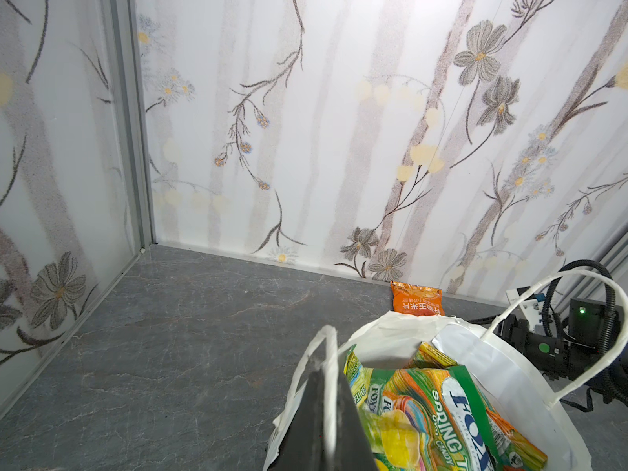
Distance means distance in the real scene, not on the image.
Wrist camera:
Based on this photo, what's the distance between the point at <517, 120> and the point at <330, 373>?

A straight line from the point at <517, 120> to the point at <330, 373> would be 0.675 meters long.

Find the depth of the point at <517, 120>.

The point at <517, 120> is at a depth of 0.530 meters.

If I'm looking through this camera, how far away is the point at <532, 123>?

The point at <532, 123> is at a depth of 0.533 meters.

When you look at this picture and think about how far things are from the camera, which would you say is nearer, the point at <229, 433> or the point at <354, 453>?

Of the two, the point at <229, 433> and the point at <354, 453>, the one nearest the camera is the point at <354, 453>.

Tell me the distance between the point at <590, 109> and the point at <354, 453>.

The actual distance between the point at <590, 109> and the point at <354, 453> is close to 0.792 meters.

